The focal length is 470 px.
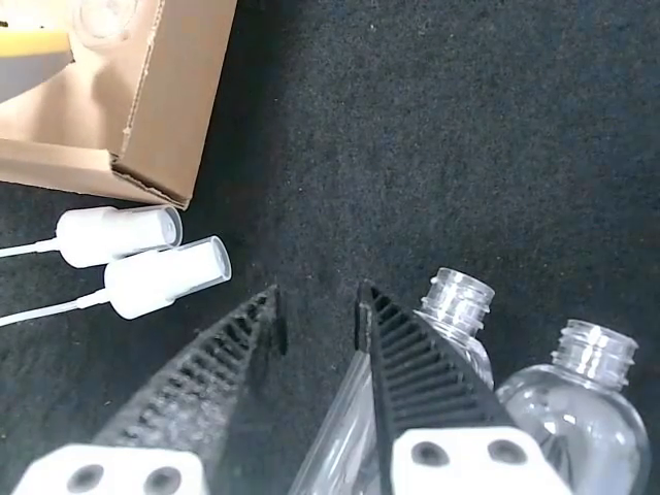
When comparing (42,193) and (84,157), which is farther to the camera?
(42,193)

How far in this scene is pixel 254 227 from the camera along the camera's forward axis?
0.208 m

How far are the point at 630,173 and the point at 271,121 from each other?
0.152 metres

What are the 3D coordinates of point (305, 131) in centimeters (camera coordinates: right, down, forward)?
(-0.8, -4.9, 20.6)

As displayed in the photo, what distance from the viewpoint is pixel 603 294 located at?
178 millimetres

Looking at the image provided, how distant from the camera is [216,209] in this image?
21.5 centimetres

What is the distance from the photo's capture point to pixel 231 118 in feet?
0.733

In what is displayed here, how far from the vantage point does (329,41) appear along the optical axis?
8.37 inches

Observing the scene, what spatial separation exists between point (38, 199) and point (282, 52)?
5.48 inches

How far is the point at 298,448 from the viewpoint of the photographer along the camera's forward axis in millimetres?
196

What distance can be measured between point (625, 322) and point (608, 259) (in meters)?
0.024

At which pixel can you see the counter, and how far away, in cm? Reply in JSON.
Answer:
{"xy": [464, 125], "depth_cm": 20.1}

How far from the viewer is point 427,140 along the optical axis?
20.4 centimetres

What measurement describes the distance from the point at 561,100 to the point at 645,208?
0.054 meters

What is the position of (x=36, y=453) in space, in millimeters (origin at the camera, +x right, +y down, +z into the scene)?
(-126, 92, 205)

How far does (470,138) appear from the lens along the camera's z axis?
199mm

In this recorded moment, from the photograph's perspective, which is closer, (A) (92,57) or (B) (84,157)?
(B) (84,157)
